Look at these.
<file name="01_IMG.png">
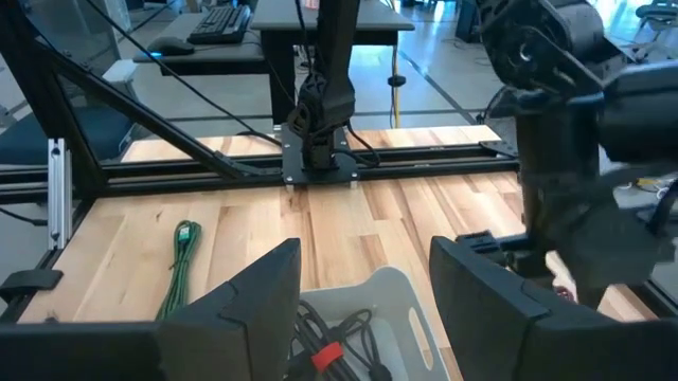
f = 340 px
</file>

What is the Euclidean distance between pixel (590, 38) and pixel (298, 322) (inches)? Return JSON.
{"value_in": 13.3}

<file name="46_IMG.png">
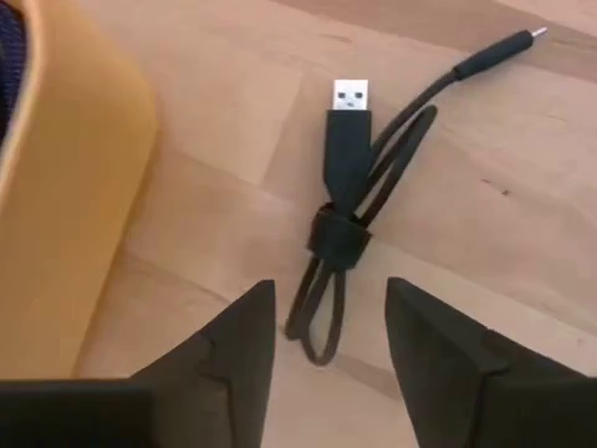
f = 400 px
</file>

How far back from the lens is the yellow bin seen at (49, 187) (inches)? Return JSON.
{"value_in": 4.0}

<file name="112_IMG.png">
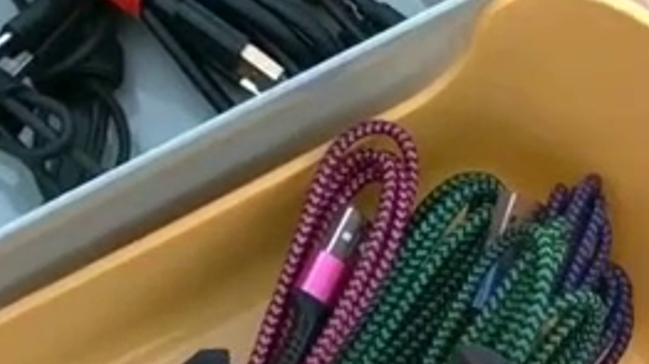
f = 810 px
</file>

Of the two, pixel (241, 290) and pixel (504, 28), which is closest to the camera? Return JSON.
{"value": "pixel (504, 28)"}

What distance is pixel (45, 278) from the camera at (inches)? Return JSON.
{"value_in": 6.9}

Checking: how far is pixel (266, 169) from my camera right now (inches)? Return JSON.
{"value_in": 7.4}

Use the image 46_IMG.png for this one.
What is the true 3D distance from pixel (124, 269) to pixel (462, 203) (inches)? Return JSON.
{"value_in": 5.4}

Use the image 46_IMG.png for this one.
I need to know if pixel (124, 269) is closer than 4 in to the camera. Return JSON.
{"value": false}

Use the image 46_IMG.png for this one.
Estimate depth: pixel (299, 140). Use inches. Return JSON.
{"value_in": 6.0}

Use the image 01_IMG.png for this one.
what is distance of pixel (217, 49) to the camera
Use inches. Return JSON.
{"value_in": 38.8}

